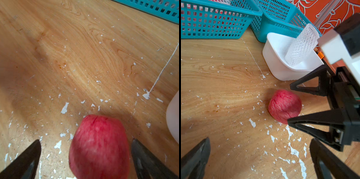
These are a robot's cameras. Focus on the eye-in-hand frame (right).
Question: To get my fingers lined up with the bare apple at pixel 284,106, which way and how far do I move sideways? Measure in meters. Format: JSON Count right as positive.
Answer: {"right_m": 0.05}

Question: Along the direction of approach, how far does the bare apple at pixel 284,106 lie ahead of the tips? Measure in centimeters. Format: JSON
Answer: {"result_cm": 11}

